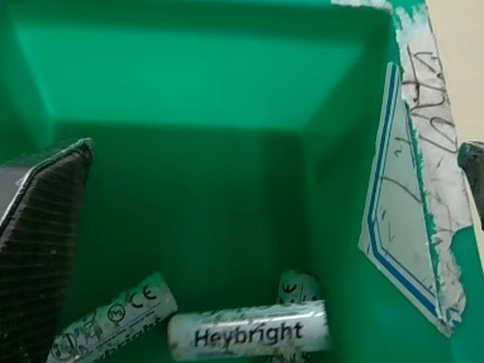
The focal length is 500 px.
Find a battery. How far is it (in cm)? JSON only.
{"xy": [86, 342], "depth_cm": 15.4}
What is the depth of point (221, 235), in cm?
18.3
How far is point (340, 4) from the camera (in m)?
0.13
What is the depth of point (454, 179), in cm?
11.4
